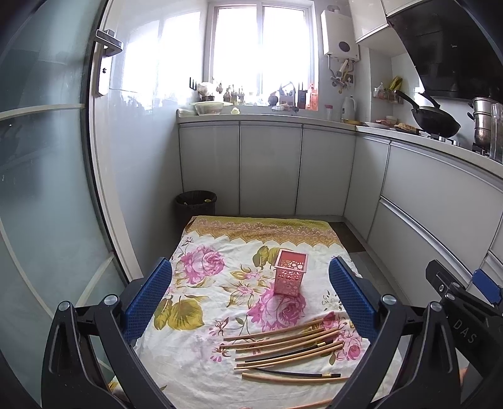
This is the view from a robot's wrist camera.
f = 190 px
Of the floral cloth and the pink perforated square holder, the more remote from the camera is the floral cloth.
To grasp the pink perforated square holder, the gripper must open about 3 inches.
